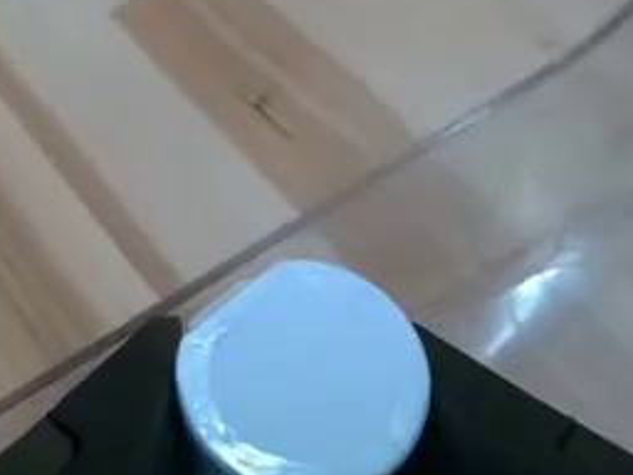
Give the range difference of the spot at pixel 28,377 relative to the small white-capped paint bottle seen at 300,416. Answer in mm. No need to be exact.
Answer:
129 mm
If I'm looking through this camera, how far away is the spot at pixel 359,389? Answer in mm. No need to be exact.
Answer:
84 mm
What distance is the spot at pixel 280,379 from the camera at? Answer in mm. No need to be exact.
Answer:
84 mm
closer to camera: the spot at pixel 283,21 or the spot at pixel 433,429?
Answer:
The spot at pixel 433,429
